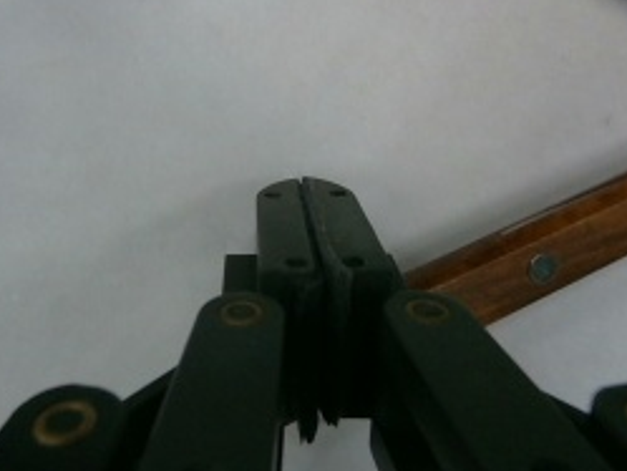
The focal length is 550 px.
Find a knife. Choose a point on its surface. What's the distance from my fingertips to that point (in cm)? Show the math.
Where the fingertips would meet: pixel (306, 218), depth ≈ 11.2 cm
Knife: pixel (540, 255), depth ≈ 10.0 cm
Ahead = object depth − fingertip depth = 10.0 − 11.2 = -1.2 cm
Right of the fingertips ≈ 4.2 cm
Down from the fingertips ≈ 0.6 cm
Distance = √(ahead² + right² + down²) = √((-1.2)² + 4.2² + 0.6²) = 4.4 cm
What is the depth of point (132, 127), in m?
0.108
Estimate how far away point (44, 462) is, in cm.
4.9
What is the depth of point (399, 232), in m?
0.110
